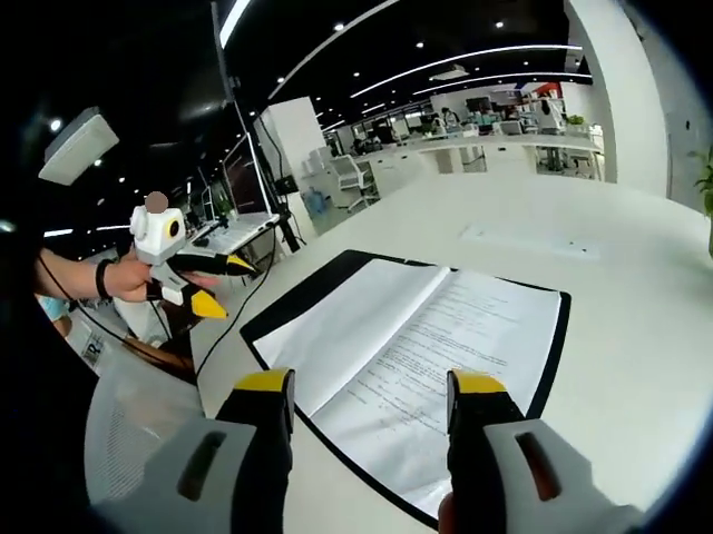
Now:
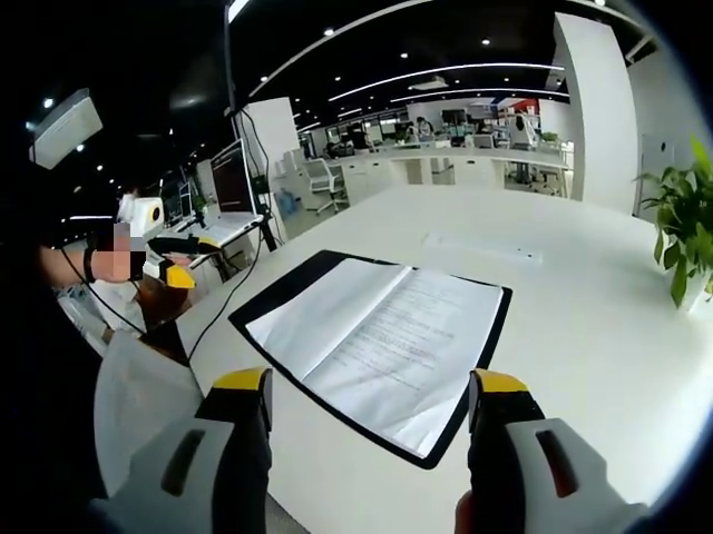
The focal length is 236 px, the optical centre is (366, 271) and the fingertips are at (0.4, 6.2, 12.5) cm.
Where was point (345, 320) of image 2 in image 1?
[368, 340]
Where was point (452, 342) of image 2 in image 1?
[505, 371]
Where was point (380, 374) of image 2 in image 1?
[407, 417]
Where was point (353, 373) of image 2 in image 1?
[373, 413]
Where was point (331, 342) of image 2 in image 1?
[348, 369]
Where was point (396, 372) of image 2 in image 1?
[427, 415]
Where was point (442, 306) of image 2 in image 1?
[490, 321]
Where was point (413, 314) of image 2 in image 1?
[453, 332]
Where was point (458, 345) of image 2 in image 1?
[512, 374]
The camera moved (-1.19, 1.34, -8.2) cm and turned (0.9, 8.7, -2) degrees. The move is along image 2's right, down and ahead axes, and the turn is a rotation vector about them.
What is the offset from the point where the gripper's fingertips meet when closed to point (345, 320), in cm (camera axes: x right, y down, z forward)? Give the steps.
Same point in image 1: (368, 340)
Lens distortion: small
With the camera's turn undone = (368, 340) rotated by (-0.9, -8.7, 2) degrees = (329, 344)
Shift in y = 344 - 320 = 24 px
Pixels from centre = 344 - 271 = 73 px
Depth = (focal length * move down - pixels from centre * move ahead) / shift = (236 * 1.34 - 73 * (-8.2)) / 24 = (316.24 - (-598.6)) / 24 = 914.84 / 24 = 38.1 cm
Right of the camera: about -3.3 cm
Down from the camera: about 8.1 cm
Offset = (right, down, depth) - fingertips = (-3.3, 8.1, 38.1) - (0.4, 6.2, 12.5) = (-3.7, 1.9, 25.6) cm
Is that point where the fingertips would close? no
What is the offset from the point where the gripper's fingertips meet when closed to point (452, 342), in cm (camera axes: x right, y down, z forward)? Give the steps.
Same point in image 1: (505, 371)
Lens distortion: too large to triangulate
Depth: about 29.2 cm
Right of the camera: about 11.7 cm
Down from the camera: about 9.5 cm
Offset = (right, down, depth) - fingertips = (11.7, 9.5, 29.2) - (0.4, 6.2, 12.5) = (11.3, 3.3, 16.7) cm
Is that point where the fingertips would close? no
